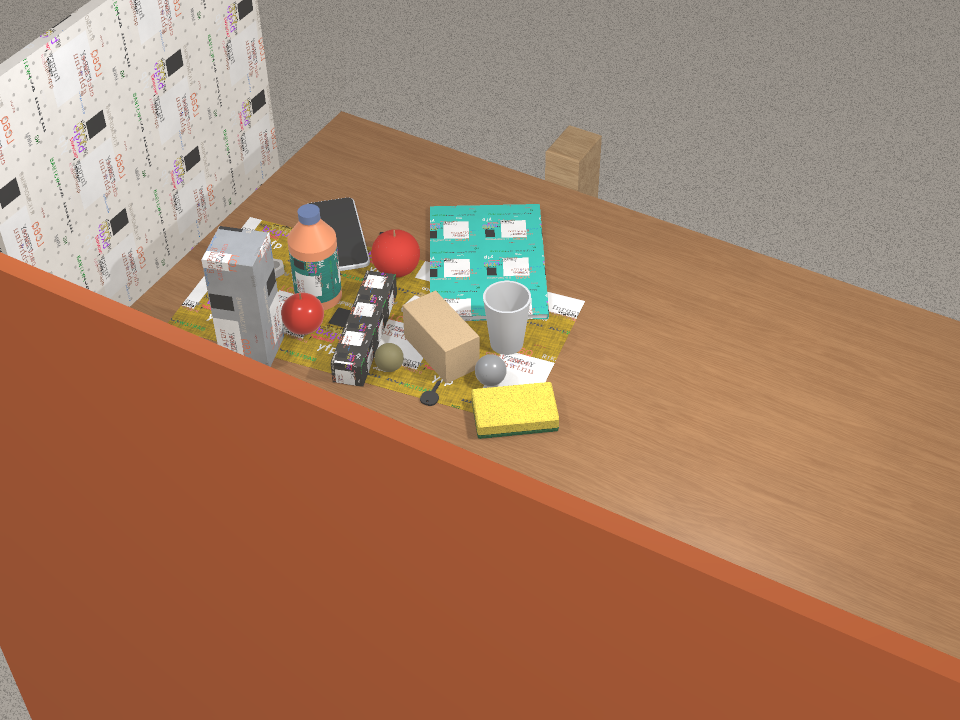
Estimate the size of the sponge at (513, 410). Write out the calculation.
Actual size ~ 10.9 cm
Endpoints: (474, 414), (556, 406)
Size in pixels = sqrt((556 - 474)**2 + (414 - 406)**2) = 82 px
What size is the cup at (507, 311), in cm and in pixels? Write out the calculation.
Actual size ~ 10.0 cm
Endpoints: (507, 281), (507, 354)
Size in pixels = 354 - 281 = 73 px
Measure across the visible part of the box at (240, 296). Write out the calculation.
Actual size ~ 9.3 cm
Endpoints: (209, 301), (277, 291)
Size in pixels = sqrt((277 - 209)**2 + (301 - 291)**2) = 69 px
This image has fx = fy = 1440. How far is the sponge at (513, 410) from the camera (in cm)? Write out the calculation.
Depth = focal length * actual size / size in pixels = 1440 * 10.9 / 82 = 191.4 cm
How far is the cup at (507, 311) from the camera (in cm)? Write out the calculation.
Depth = focal length * actual size / size in pixels = 1440 * 10.0 / 73 = 197.3 cm
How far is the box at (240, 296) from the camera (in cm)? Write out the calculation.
Depth = focal length * actual size / size in pixels = 1440 * 9.3 / 69 = 194.1 cm
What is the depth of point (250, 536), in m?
1.485
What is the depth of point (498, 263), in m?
2.109
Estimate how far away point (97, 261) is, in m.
2.221
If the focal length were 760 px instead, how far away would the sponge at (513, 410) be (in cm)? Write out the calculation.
Depth = focal length * actual size / size in pixels = 760 * 10.9 / 82 = 101.0 cm
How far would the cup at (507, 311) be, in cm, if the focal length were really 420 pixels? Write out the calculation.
Depth = focal length * actual size / size in pixels = 420 * 10.0 / 73 = 57.5 cm
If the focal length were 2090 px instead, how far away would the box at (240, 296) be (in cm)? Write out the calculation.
Depth = focal length * actual size / size in pixels = 2090 * 9.3 / 69 = 281.7 cm
